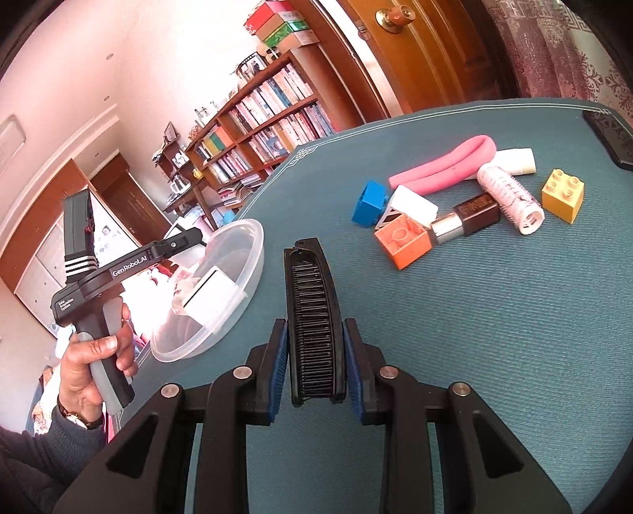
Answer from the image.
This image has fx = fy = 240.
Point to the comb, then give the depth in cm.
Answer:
(313, 316), 11.6 centimeters
